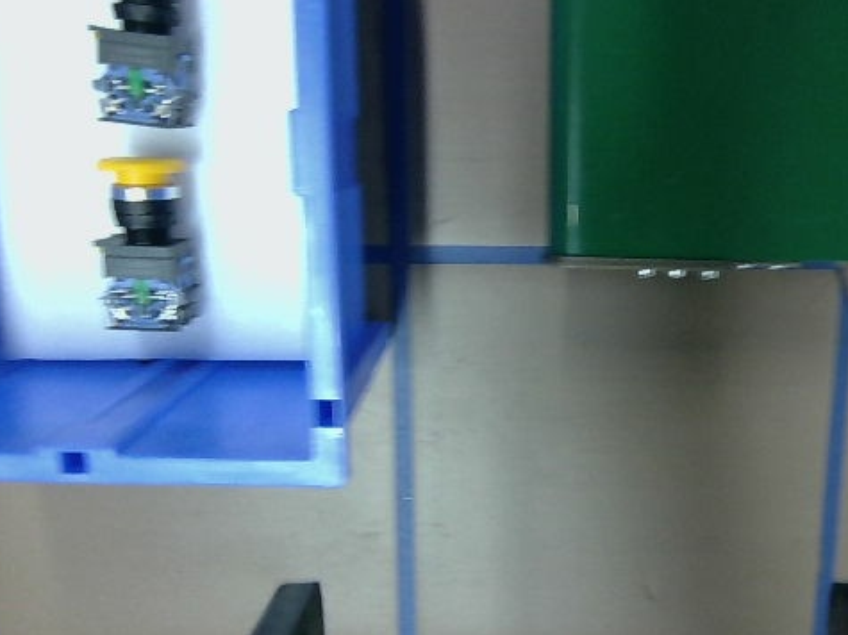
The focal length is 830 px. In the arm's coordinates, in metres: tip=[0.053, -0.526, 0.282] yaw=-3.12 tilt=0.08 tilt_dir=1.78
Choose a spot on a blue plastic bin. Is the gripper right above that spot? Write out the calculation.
Blue plastic bin: at (166, 420)
Going straight down, the gripper lands at: (533, 310)
Error right in the image ≈ -0.163 m
Error up in the image ≈ -0.027 m
Image right, in the arm's axes = (cos(yaw), sin(yaw)) = (cos(-3.12), sin(-3.12)) = (-1.000, -0.022)
Image up, in the arm's axes = (-sin(yaw), cos(yaw)) = (0.022, -1.000)
Move = error right × image right + error up × image up = -0.163 × (-1.000, -0.022) + (-0.027) × (0.022, -1.000) = (0.162, 0.031) m
Target = tip + move = (0.053, -0.526) + (0.162, 0.031) = (0.215, -0.495) m
Length of the move = √(0.162² + 0.031²) = 0.165 m
Lined up (within 0.02 m)? 0.165 ≥ 0.02, so no
